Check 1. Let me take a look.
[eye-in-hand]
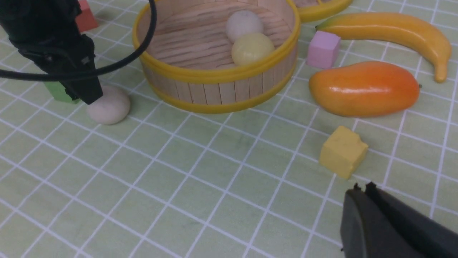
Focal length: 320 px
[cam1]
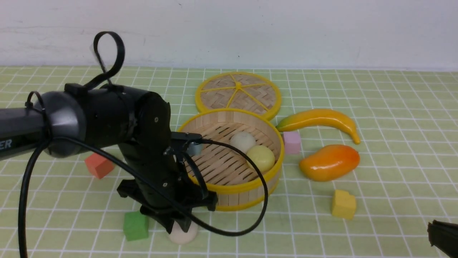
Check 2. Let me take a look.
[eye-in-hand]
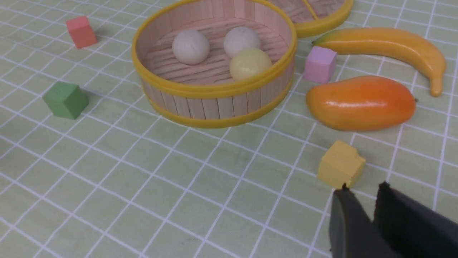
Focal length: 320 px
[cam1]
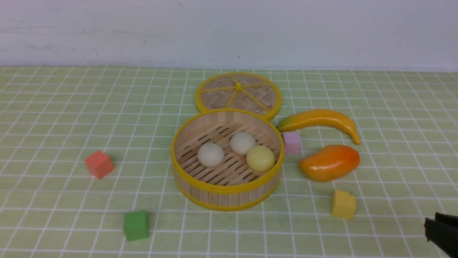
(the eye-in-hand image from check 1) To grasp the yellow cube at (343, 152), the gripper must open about 1.6 inches.
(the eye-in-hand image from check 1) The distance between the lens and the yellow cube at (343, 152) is 13.0 inches.
